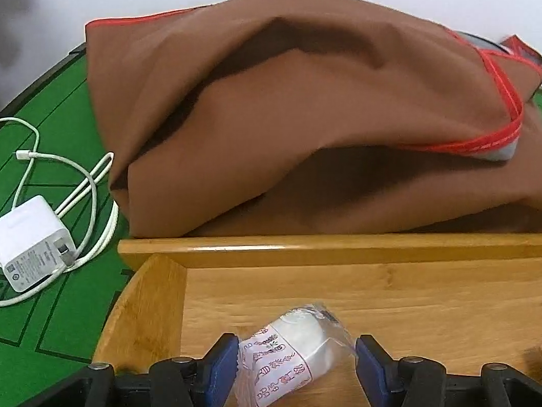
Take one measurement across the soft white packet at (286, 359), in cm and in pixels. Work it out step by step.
Real size ≈ 3.0 cm
Opposite edges: (267, 325), (302, 386)
Apparent size = √((302 − 267)² + (386 − 325)²) = 70 px
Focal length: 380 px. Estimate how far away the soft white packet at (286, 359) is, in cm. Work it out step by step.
Distance = focal length × real size / apparent size = 380 × 3.0 / 70 = 16.3 cm
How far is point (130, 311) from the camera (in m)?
0.178
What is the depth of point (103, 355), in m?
0.152
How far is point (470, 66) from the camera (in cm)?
23.8
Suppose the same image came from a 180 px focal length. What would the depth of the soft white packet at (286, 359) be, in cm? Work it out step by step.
Distance = focal length × real size / apparent size = 180 × 3.0 / 70 = 7.7 cm
